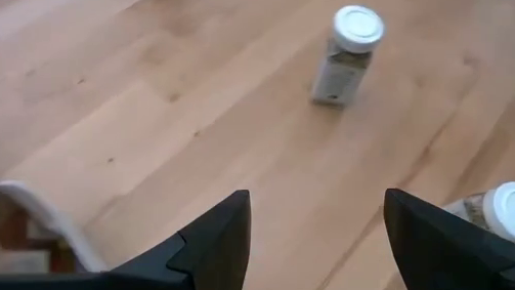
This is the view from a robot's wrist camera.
[request] Does reaching the small brown crinkled packet at (15, 237) mean moving the hand left or right?
[reply] left
[request] What left/right and up/down correction puts the white-lidded spice jar at (358, 28) dead ahead of the jaws? A rough figure will do.
[reply] right by 2 inches; up by 2 inches
[request] Identify whether the end effector should move up or down in the wrist image to point at the small brown crinkled packet at (15, 237).
[reply] down
[request] Estimate how far from the lens the white-lidded spice jar at (358, 28) is. A rough figure will do.
[reply] 11 inches
